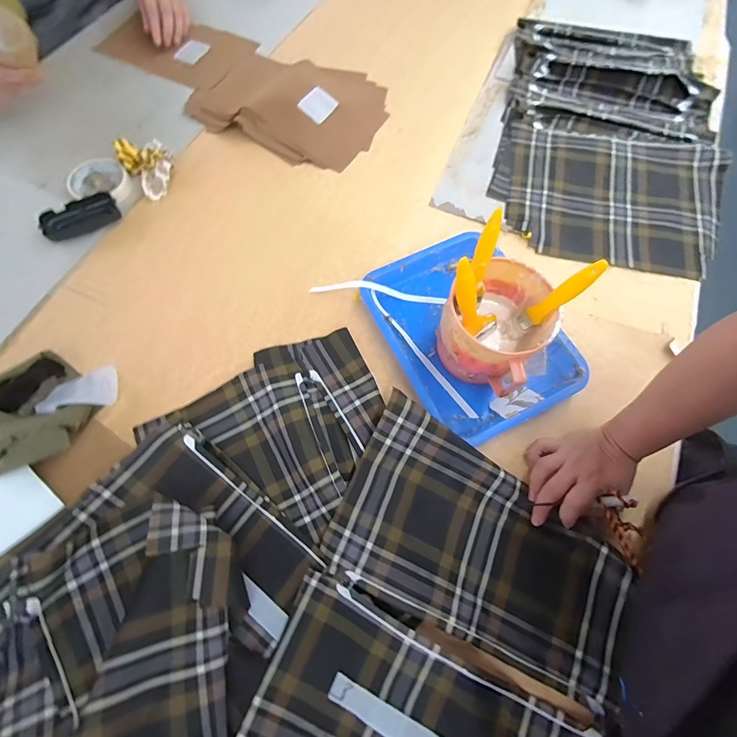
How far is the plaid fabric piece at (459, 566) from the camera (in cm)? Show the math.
Edges: (351, 477), (621, 623)
Real size ≈ 33.9 cm
Size in the image = √((621 − 351)² + (623 − 477)²) = 307 px
Focal length ≈ 370 px
Distance from the camera = focal length × real size / size in the image = 370 × 33.9 / 307 = 40.9 cm
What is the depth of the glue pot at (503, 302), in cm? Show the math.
Edges: (532, 268), (458, 379)
Real size ≈ 16.8 cm
Size in the image = √((532 − 458)² + (379 − 268)²) = 133 px
Distance from the camera = focal length × real size / size in the image = 370 × 16.8 / 133 = 46.7 cm
